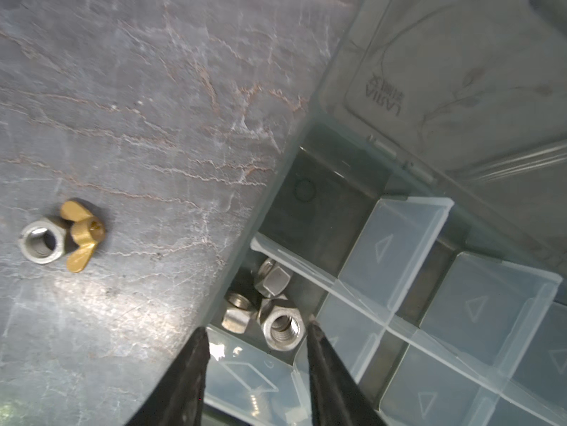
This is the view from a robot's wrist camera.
Prompt: Which vertical way does the arm shift, in its camera's picture, to aim straight at the brass wing nut @ x=87, y=231?
a: up b: down
Response: a

Prompt: How much more forward travel do the fingers need to be level with the silver nut @ x=42, y=240?
a: 5.9 centimeters b: 2.8 centimeters c: 1.3 centimeters d: 12.7 centimeters
Response: a

Prompt: Lateral shift needed to align the end effector with the hex nut @ x=280, y=320?
Response: Right 1.3 centimeters

